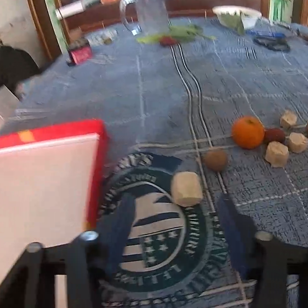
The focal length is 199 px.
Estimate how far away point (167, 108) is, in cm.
25.3
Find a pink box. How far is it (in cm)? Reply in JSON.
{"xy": [79, 54], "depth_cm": 38.5}
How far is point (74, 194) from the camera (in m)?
0.17
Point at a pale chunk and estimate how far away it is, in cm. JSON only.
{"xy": [187, 188], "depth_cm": 15.9}
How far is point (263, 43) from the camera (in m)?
0.40
